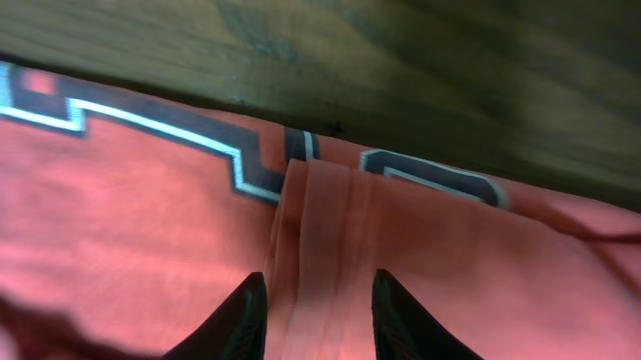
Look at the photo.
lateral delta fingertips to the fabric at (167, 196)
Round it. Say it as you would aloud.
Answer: Left five centimetres
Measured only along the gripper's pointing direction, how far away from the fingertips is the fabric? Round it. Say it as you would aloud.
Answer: Two centimetres
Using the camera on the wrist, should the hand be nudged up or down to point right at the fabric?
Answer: Up
